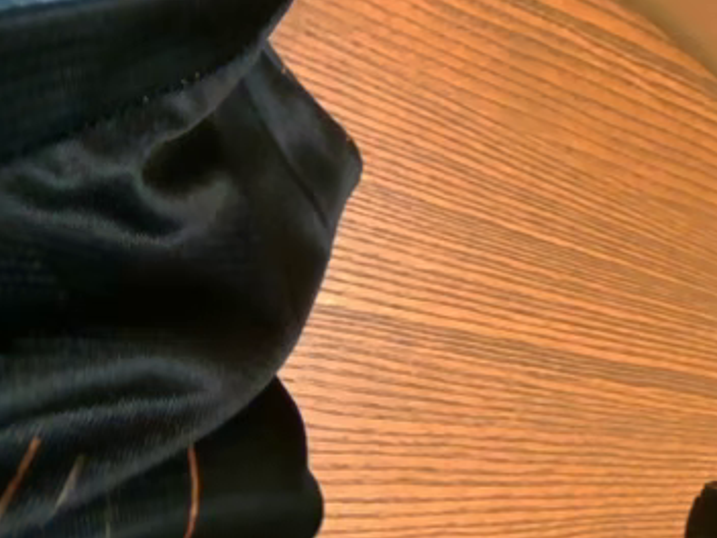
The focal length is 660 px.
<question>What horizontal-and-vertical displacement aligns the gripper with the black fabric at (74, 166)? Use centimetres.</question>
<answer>left 7.9 / up 3.0</answer>
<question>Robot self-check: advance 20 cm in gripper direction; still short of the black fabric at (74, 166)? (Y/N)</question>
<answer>N</answer>
